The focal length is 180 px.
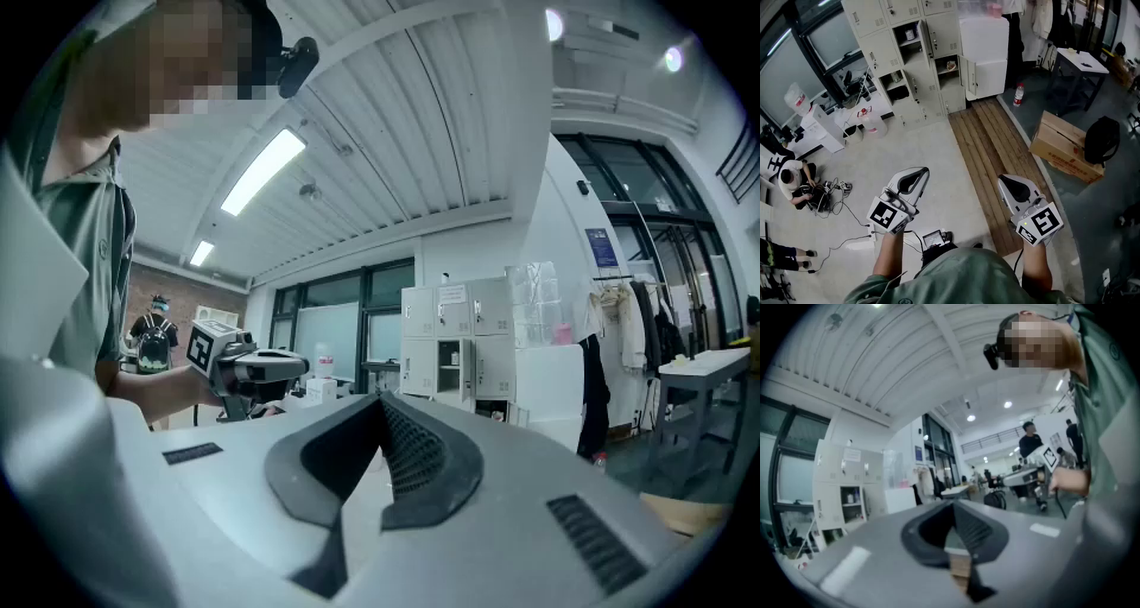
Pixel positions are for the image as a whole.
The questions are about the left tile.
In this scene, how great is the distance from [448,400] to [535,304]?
1.017m

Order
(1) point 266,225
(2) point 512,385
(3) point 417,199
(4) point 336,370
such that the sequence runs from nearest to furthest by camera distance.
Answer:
1. (2) point 512,385
2. (3) point 417,199
3. (1) point 266,225
4. (4) point 336,370

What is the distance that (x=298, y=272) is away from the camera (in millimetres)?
3176

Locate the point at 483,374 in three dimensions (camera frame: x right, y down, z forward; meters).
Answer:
(0.749, 0.514, 1.153)

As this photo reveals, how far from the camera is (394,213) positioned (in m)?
2.087

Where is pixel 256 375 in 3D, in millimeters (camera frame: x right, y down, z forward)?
(-177, 101, 214)

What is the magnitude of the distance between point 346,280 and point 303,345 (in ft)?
4.912

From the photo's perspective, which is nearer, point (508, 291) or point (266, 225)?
point (508, 291)

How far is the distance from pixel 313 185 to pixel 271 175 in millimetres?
354

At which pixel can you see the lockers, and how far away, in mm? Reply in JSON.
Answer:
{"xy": [463, 345], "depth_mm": 1098}

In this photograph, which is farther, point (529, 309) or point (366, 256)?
point (366, 256)

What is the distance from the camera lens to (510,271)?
4.192ft

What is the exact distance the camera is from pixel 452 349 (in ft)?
4.829

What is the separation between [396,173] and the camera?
1.508 metres

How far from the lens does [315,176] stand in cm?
150.3

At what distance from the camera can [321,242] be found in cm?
270.7

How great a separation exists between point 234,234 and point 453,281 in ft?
10.570

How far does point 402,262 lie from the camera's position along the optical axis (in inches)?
102.73
